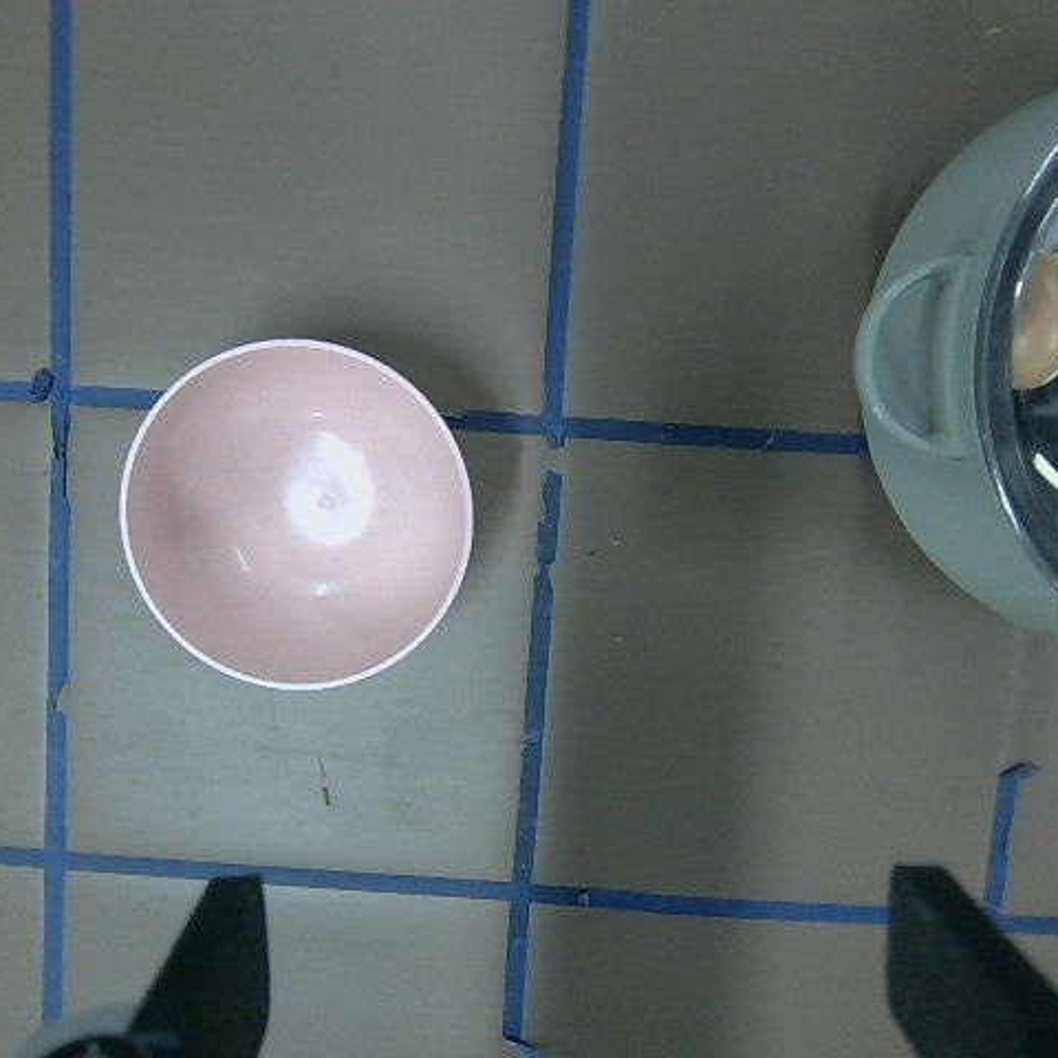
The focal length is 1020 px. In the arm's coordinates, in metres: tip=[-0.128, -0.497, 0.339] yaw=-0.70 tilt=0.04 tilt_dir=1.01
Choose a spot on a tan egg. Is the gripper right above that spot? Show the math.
Tan egg: at (1050, 314)
Spot straight below the gripper: (526, 597)
Gap right in the image ≈ 0.210 m
Gap up in the image ≈ 0.121 m
Image right, in the arm's axes = (cos(yaw), sin(yaw)) = (cos(-0.70), sin(-0.70)) = (0.765, -0.644)
Image up, in the arm's axes = (-sin(yaw), cos(yaw)) = (0.644, 0.765)
Move = gap right × image right + gap up × image up = 0.210 × (0.765, -0.644) + 0.121 × (0.644, 0.765) = (0.239, -0.043) m
Goal = tip + move = (-0.128, -0.497) + (0.239, -0.043) = (0.111, -0.540) m
Distance to move = √(0.239² + (-0.043)²) = 0.243 m
Lined up (within 0.02 m)? 0.243 ≥ 0.02, so no
